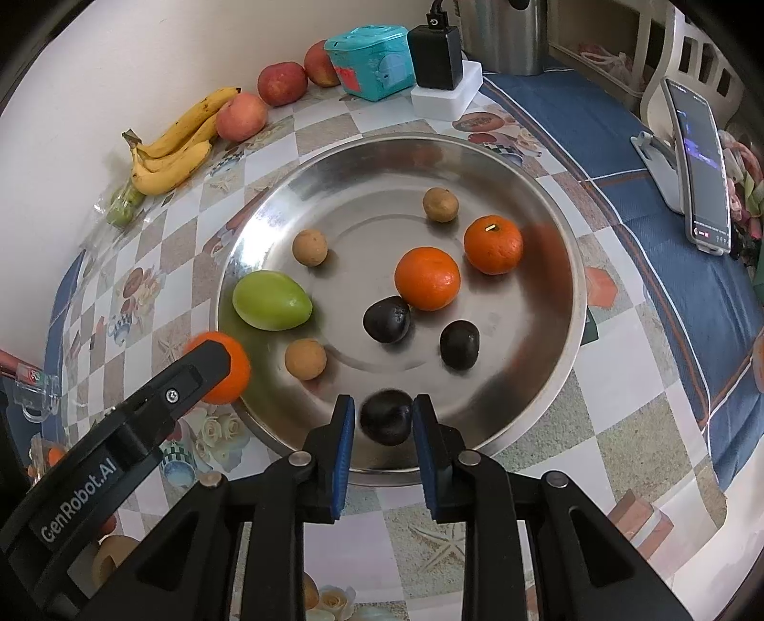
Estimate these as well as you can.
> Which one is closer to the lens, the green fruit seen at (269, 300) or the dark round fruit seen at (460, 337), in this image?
the dark round fruit
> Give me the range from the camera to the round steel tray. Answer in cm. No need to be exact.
approximately 22 cm
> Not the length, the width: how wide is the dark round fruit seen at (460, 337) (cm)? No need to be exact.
approximately 2 cm
